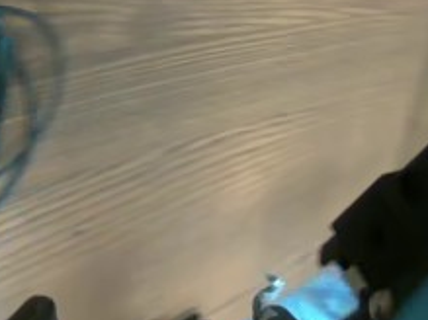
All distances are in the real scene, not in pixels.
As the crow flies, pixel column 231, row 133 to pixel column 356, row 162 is 287 mm.
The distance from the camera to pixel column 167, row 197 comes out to 546 mm.
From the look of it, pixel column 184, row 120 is 519 mm from the camera.
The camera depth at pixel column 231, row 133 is 580 mm.
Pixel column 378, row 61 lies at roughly 754 mm from the camera.
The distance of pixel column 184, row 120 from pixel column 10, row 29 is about 189 mm.
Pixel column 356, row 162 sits 815 mm from the camera.
